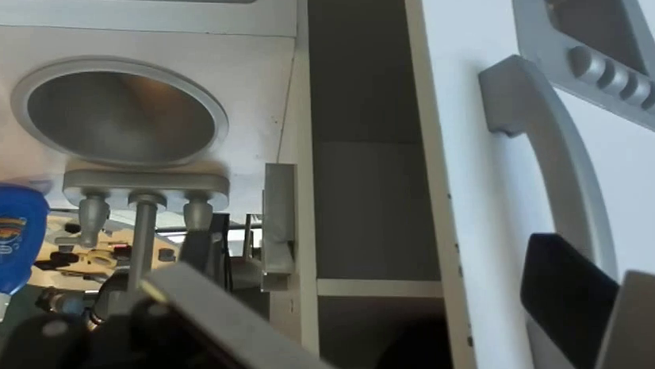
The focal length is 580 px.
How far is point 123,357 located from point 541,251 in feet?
0.364

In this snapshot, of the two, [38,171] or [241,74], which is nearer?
[241,74]

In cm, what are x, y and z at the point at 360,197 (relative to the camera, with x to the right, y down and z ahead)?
(1.9, 0.7, 35.0)

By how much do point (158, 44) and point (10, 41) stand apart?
0.094m

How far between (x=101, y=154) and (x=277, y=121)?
164 mm

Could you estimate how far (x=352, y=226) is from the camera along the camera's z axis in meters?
0.337

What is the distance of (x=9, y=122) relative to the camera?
0.431 m

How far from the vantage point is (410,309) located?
31.8cm

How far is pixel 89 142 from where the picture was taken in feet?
1.555

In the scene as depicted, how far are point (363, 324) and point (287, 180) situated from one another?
94 millimetres

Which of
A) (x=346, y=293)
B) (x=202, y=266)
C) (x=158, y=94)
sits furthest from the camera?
(x=158, y=94)

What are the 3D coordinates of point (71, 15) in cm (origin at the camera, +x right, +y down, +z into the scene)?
(-15.7, -10.4, 34.1)

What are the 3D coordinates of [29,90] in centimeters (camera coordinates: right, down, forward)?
(-21.0, -6.7, 38.9)

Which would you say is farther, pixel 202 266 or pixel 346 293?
pixel 346 293

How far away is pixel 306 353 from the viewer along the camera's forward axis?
0.299 feet

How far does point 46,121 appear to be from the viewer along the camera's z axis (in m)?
0.436

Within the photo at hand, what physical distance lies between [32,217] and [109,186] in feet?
0.294

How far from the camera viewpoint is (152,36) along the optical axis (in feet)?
1.140

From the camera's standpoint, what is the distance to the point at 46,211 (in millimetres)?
549

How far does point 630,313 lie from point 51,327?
10.1cm

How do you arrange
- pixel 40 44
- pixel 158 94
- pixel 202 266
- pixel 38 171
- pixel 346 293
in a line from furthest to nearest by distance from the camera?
pixel 38 171, pixel 158 94, pixel 40 44, pixel 346 293, pixel 202 266

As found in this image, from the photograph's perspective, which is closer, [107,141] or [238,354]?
[238,354]

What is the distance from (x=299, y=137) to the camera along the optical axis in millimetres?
340
